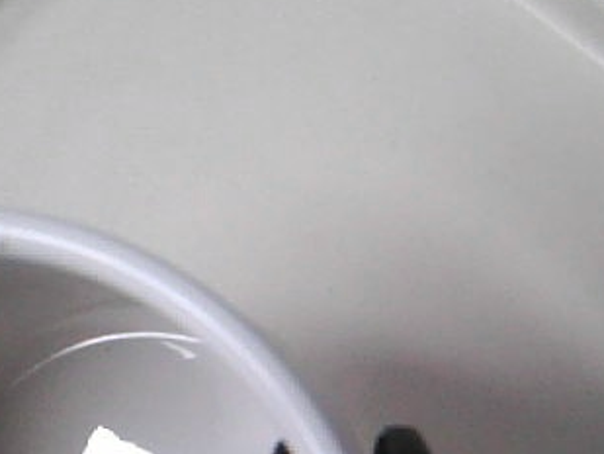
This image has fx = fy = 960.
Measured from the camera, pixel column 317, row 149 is 0.253 metres away.
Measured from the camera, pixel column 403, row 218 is 0.245 metres away.
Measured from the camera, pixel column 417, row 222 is 0.244 metres away.
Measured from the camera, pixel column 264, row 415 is 0.172 metres away.
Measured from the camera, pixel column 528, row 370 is 0.230 metres away.
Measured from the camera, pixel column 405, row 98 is 0.253 metres away.
